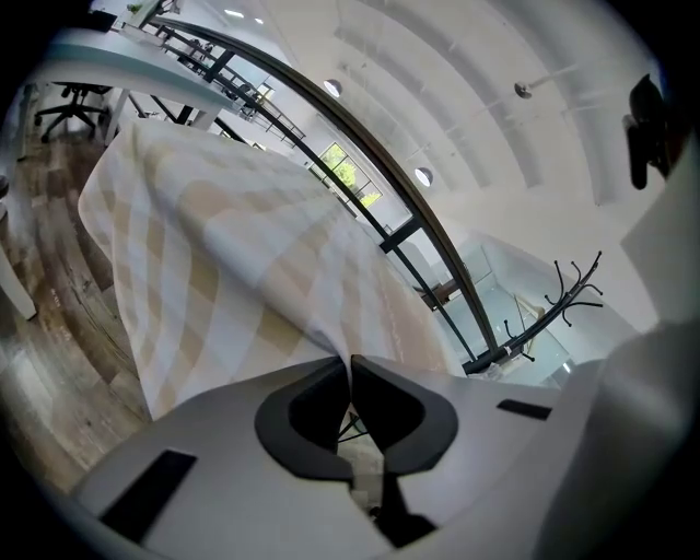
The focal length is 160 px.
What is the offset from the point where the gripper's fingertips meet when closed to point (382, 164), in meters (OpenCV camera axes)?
(0.123, -0.527, 0.491)

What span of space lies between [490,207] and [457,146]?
1619 millimetres

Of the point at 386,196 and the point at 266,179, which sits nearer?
the point at 266,179

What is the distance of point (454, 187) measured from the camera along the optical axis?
12.838ft

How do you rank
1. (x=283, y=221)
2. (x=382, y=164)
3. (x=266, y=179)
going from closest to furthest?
(x=283, y=221) < (x=266, y=179) < (x=382, y=164)

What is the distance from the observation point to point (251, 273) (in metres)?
0.103

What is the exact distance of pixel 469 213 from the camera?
10.178ft

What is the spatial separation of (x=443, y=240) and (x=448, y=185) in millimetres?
4810

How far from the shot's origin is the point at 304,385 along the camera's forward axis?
6.8 centimetres

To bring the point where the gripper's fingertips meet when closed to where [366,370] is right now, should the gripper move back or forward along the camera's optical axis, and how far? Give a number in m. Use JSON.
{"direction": "back", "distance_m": 0.026}

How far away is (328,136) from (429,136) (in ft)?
12.046

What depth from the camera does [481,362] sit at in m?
1.297

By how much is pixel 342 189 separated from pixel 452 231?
3.599 m

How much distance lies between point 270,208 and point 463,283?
99.7 centimetres

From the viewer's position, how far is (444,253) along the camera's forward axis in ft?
2.498

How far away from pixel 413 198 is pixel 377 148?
262 mm

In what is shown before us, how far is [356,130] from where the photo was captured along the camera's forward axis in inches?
21.34

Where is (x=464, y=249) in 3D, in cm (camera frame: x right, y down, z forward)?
(242.7, -61.1, 310.4)

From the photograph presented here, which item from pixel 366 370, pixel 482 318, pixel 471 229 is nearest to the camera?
pixel 366 370

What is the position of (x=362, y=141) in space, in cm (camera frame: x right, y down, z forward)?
(4.9, -56.3, 56.4)

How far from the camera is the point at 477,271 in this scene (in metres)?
3.313

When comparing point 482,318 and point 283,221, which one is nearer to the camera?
point 283,221

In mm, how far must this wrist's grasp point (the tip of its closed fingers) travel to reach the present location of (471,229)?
3845

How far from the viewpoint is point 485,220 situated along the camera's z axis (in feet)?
8.677

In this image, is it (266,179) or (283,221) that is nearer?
(283,221)

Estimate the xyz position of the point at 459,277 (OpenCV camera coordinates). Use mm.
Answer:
(603, -7, 817)

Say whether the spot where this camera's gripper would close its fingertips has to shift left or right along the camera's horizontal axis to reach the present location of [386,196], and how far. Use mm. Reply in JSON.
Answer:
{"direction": "right", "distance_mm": 1287}
